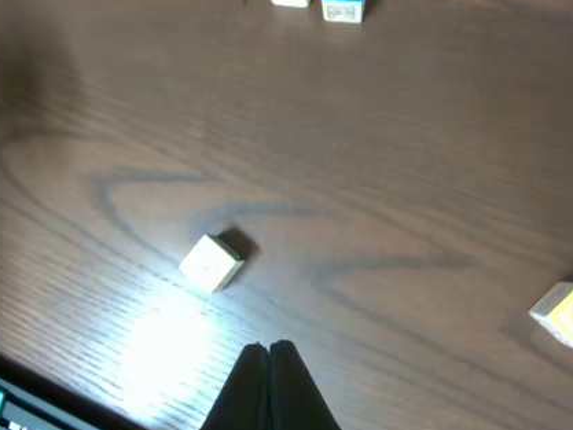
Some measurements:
**Question:** which way from the jaws is the block located at [570, 311] in the image, right or left?
**Answer:** Right.

**Question:** Determine if the block located at [570, 311] sits right or left of the pale wooden cube located at [209, 267] in the picture.
**Answer:** Right.

**Question:** Would a 8cm advance along the gripper axis leave the fingertips short of the level of the block located at [570, 311]?
**Answer:** Yep.

**Question:** Is a 30cm forward movement of the gripper going to undershoot the pale wooden cube located at [209, 267] with the fingertips?
**Answer:** Nope.

